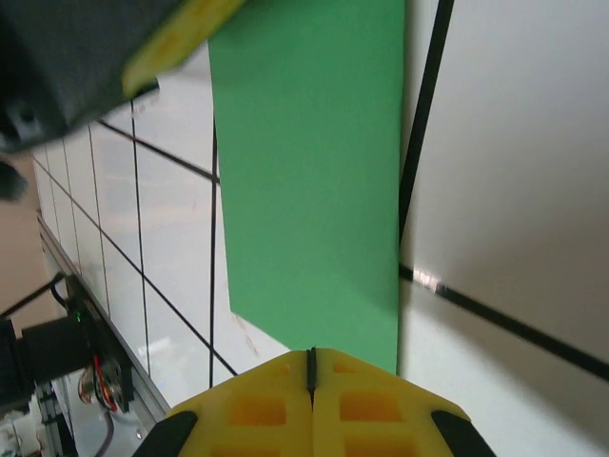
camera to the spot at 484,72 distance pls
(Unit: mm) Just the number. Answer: 83
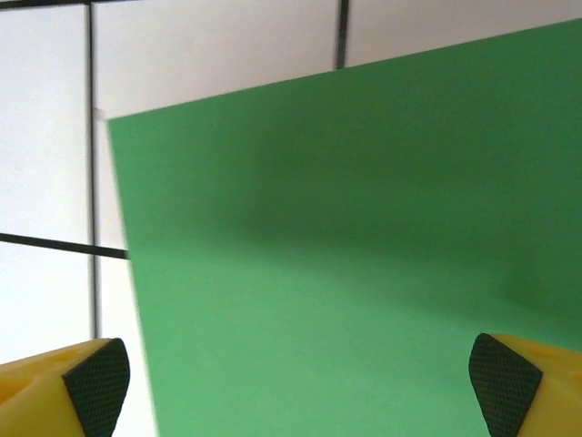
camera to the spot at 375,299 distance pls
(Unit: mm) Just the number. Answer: 121
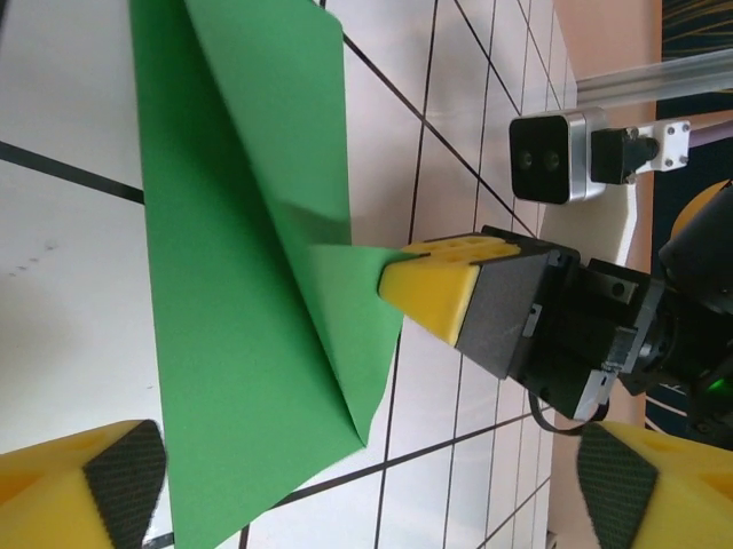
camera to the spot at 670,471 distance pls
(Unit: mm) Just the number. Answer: 69
